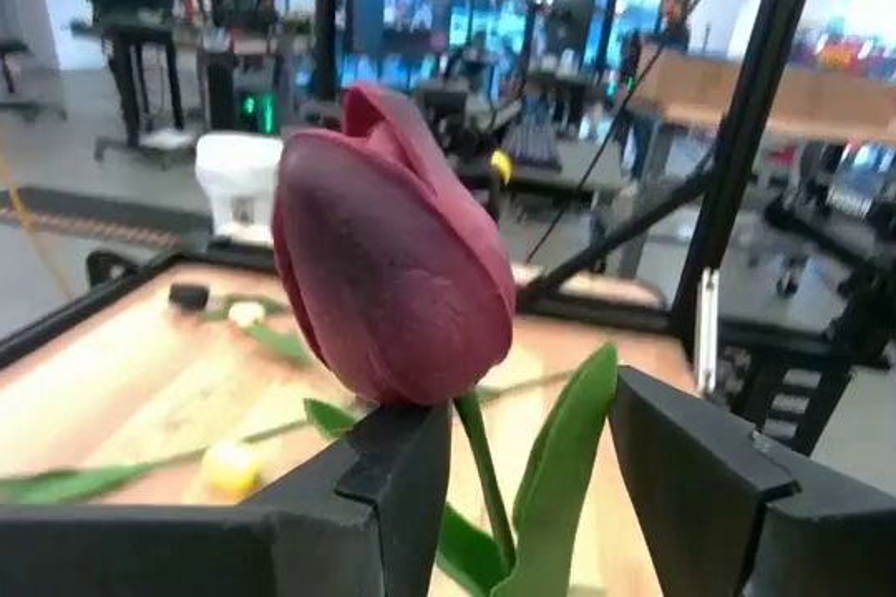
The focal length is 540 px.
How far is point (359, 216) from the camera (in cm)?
7.9
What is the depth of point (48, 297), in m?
2.379
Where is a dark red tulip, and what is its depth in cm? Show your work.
Pixel: (394, 267)
Edges: (299, 131), (471, 387)
Apparent size = √((471 - 299)² + (387 - 131)²) = 308 px
True size ≈ 4.9 cm
Distance from the camera = focal length · true size / apparent size = 540 · 4.9 / 308 = 8.6 cm
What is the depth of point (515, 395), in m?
0.595
